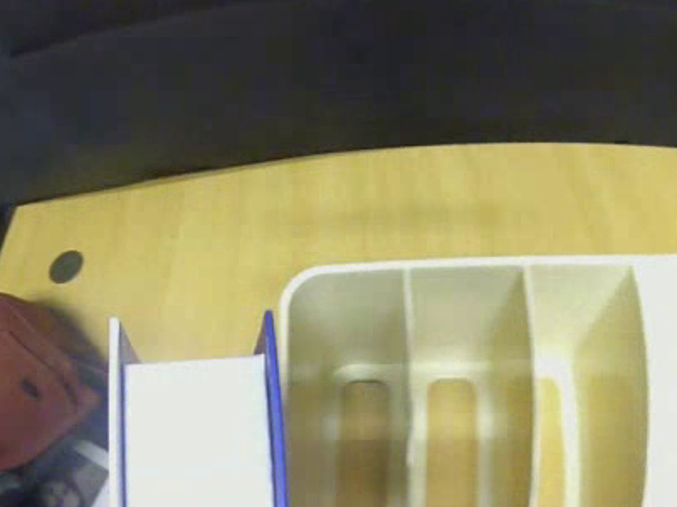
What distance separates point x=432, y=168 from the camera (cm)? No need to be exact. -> 67 cm.
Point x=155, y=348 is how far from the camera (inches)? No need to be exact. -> 23 in.
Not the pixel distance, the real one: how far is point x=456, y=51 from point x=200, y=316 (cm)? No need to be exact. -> 43 cm.
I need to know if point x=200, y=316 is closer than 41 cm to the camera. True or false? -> False.
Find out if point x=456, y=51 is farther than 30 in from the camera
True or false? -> False.
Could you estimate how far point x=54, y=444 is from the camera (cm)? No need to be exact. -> 45 cm.
